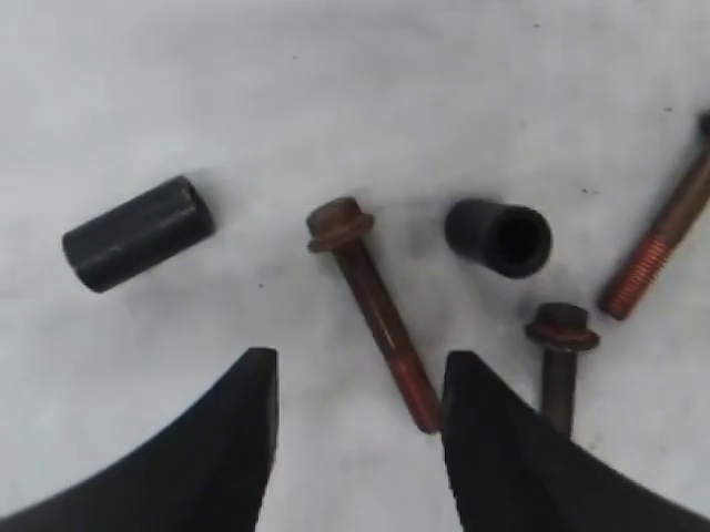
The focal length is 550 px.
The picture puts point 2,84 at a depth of 147 millimetres.
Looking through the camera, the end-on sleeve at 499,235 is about 145 millimetres away.
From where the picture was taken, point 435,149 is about 166 millimetres away.
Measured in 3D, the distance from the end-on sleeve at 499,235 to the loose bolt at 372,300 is 41 millimetres.
